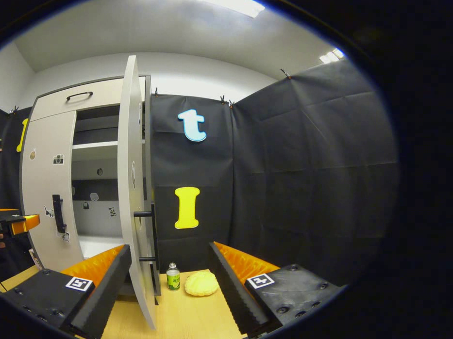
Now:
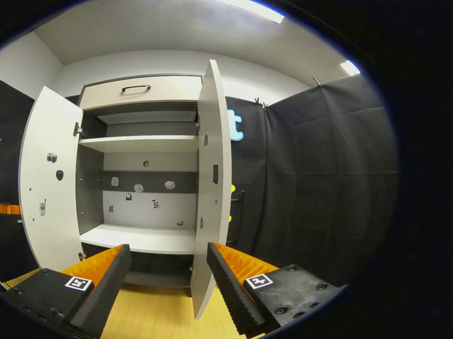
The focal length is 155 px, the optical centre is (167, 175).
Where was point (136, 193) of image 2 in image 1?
[92, 201]
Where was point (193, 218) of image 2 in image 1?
[150, 225]
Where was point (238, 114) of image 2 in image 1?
[201, 114]
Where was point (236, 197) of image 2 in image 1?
[202, 200]
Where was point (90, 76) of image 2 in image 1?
[56, 83]
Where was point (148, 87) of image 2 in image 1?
[90, 93]
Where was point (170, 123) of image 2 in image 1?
hidden
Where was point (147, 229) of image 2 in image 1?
[105, 237]
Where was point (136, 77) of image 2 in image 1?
[83, 84]
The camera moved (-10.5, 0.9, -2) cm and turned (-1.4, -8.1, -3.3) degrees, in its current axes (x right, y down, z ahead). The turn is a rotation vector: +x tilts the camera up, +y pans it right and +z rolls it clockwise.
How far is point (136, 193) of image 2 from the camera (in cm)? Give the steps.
In image 1: (92, 201)
Lens distortion: too large to triangulate
Depth ≈ 67.4 cm
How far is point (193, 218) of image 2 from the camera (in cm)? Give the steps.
In image 1: (150, 225)
Lens distortion: too large to triangulate
Depth ≈ 66.5 cm
